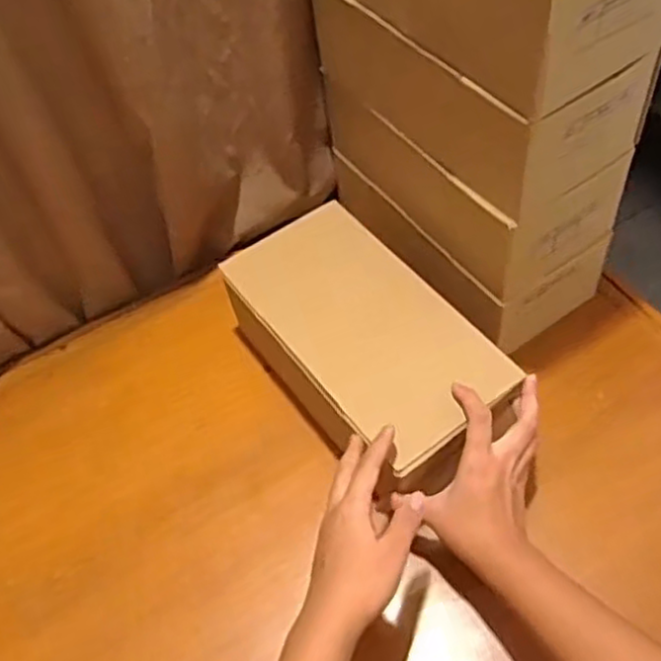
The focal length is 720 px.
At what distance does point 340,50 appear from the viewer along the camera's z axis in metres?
0.635

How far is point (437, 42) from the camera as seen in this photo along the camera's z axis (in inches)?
19.96

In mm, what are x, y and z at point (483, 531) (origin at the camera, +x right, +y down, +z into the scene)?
(112, 145, 518)

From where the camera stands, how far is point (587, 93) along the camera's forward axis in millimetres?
480

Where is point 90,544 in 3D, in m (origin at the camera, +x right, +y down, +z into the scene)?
(-0.209, 0.188, 0.647)

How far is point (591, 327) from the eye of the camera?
71.7 centimetres

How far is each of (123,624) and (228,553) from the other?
0.098m

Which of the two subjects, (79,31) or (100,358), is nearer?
(79,31)

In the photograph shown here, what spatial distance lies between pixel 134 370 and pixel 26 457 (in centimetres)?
13.0

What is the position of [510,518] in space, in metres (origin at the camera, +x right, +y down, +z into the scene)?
(0.133, 0.138, 0.523)

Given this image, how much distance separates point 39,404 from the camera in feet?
2.439

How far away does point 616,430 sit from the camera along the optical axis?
650 millimetres

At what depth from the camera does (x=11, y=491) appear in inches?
26.79

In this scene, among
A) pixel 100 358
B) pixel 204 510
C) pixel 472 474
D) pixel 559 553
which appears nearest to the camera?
pixel 472 474

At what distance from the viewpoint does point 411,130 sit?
600 mm

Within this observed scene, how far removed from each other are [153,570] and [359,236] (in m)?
0.348

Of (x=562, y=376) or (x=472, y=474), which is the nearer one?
(x=472, y=474)

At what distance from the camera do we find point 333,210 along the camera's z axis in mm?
704

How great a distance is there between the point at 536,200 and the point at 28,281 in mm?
481

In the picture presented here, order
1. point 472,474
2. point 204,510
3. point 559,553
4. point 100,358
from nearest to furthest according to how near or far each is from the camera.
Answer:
point 472,474
point 559,553
point 204,510
point 100,358

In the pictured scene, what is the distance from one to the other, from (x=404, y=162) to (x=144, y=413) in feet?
1.150

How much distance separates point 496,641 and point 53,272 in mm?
526

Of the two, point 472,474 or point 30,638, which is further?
point 30,638
